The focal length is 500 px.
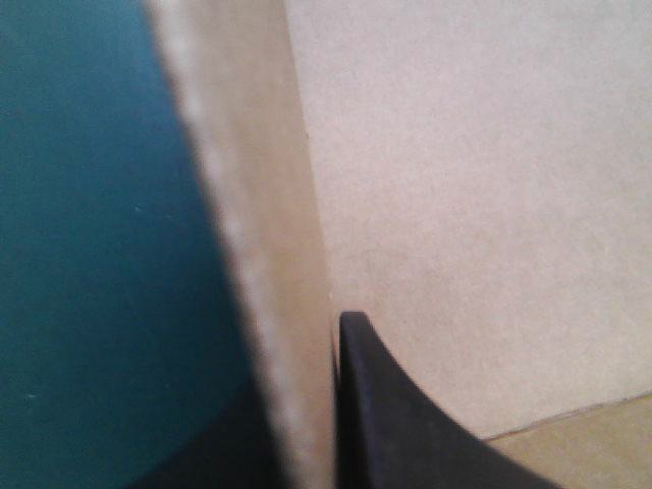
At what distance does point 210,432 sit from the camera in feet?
0.238

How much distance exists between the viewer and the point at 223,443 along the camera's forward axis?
0.069 meters

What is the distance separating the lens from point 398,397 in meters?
0.080

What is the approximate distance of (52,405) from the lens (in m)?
0.159

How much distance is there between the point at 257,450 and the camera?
0.067m

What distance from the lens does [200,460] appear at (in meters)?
0.064
